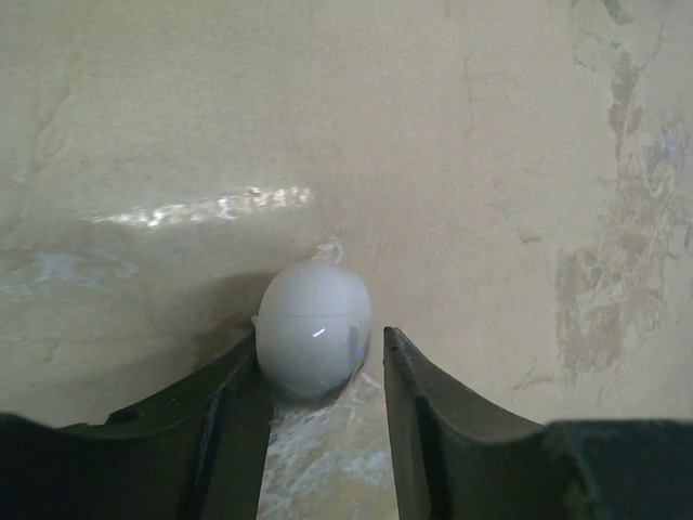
Is point column 53, row 337 in front of point column 455, row 223, as seen from the camera? Yes or no? Answer: Yes
What's the straight distance from point column 332, row 425 over to the charging case located at column 314, row 338? Answer in cm. Answer: 6.3
how far away is the charging case located at column 314, row 338 from the camera in this shot
Answer in cm. Answer: 12.0
Work out how far point column 485, row 245 is from the camera's viewpoint. Answer in cm. Answer: 21.2
What's the depth of point column 164, row 404 in this frame? Answer in cm. Answer: 7.6
depth of point column 332, row 425
Answer in cm. Answer: 16.6
Which one is closer up, point column 184, row 414 or point column 552, row 326? Answer: point column 184, row 414
Point column 485, row 245 is how far from point column 184, row 414? Answer in cm. Answer: 17.4
